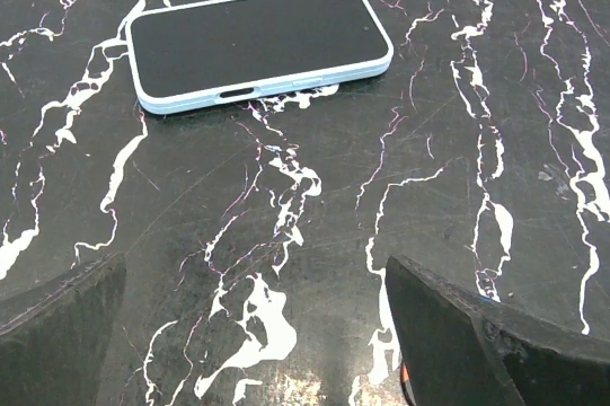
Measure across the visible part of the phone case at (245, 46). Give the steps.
Actual size ≈ 15.1 cm
Endpoints: (131, 67), (380, 23)
Size in the image = √((380 - 131)² + (67 - 23)²) = 253 px
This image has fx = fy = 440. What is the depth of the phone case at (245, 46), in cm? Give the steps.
Depth = focal length · actual size / size in the image = 440 · 15.1 / 253 = 26.3 cm
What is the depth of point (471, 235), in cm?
21.8
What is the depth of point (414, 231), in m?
0.22
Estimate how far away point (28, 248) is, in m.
0.21
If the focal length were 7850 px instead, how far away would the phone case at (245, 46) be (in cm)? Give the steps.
Depth = focal length · actual size / size in the image = 7850 · 15.1 / 253 = 468.5 cm
